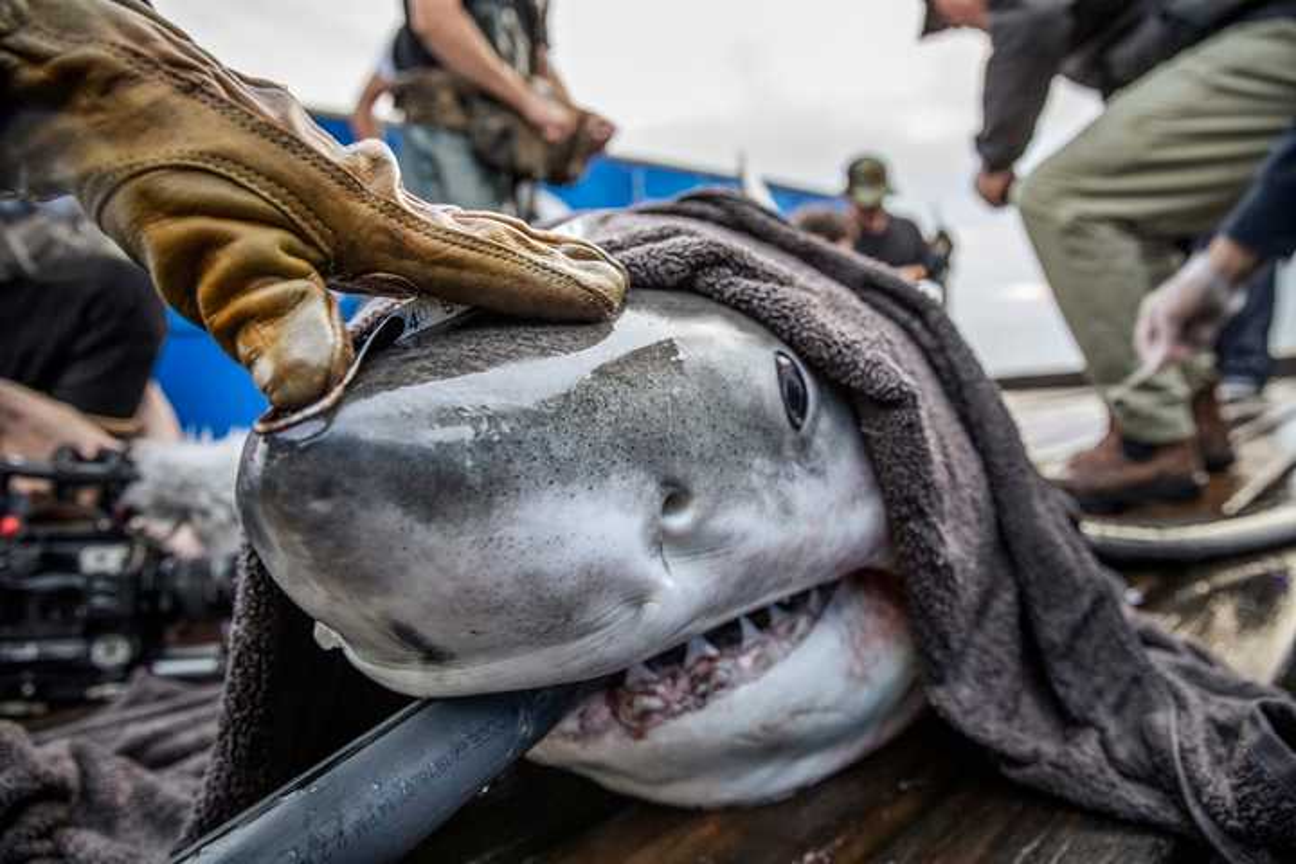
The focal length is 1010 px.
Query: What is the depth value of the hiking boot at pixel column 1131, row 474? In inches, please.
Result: 74.8in
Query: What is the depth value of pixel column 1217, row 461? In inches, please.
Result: 89.1in
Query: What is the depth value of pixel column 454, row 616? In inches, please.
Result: 24.3in
